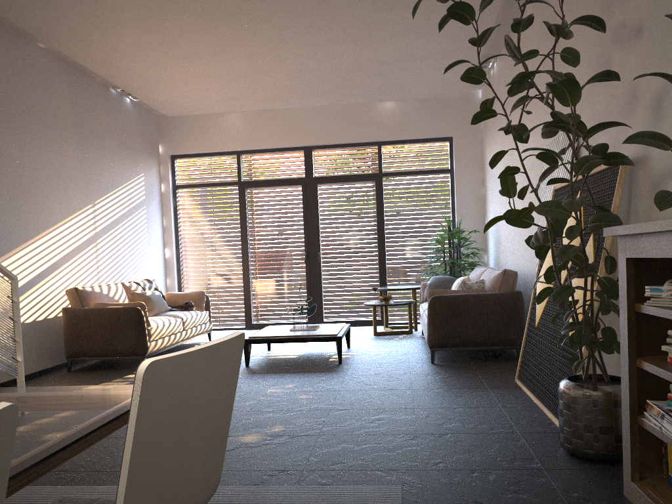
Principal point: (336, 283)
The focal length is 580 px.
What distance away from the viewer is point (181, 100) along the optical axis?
821 cm

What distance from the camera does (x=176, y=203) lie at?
376 inches

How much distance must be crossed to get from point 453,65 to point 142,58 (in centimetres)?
421

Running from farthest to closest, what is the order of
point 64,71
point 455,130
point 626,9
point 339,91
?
point 455,130, point 339,91, point 64,71, point 626,9

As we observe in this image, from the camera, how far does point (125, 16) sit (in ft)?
17.7

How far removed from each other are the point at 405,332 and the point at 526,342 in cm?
343

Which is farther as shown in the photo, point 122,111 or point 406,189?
point 406,189

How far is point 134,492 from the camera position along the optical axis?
3.54ft

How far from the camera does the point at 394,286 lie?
8977mm

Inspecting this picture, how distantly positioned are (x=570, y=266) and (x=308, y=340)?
9.52ft

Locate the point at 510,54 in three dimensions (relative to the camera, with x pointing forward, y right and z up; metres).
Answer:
(3.02, 0.90, 1.19)

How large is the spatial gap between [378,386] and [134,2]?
3.97 metres

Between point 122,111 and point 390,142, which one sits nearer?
point 122,111

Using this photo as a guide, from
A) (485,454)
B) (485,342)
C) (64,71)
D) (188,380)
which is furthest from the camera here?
(64,71)

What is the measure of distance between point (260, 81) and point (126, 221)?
272 cm

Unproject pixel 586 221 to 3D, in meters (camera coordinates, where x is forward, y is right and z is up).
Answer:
(3.78, 1.63, 0.41)

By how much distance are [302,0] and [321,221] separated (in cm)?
443

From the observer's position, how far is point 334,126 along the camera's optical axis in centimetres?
912

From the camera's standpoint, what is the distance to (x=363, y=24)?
582cm

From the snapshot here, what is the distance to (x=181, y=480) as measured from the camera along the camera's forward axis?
1.23 metres

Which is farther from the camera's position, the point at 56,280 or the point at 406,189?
the point at 406,189

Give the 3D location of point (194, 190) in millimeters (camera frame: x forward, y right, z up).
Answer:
(9585, -2333, 1540)

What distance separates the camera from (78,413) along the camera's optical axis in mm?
1508
